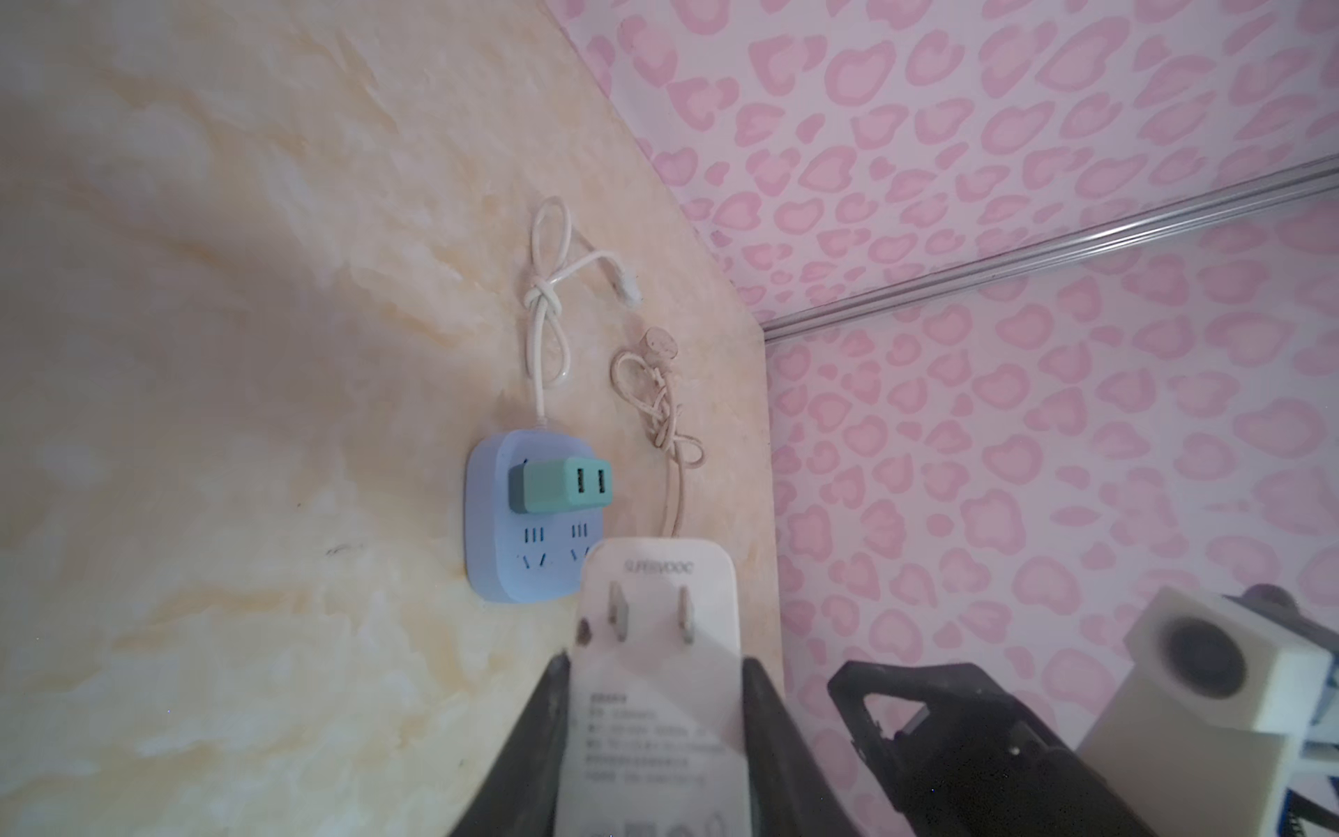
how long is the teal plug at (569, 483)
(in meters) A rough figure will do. about 0.06 meters
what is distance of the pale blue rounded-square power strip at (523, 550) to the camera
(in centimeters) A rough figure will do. about 27 centimeters
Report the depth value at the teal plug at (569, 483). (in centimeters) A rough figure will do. about 25 centimeters
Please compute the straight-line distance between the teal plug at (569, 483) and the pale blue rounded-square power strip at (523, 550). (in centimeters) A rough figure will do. about 6 centimeters
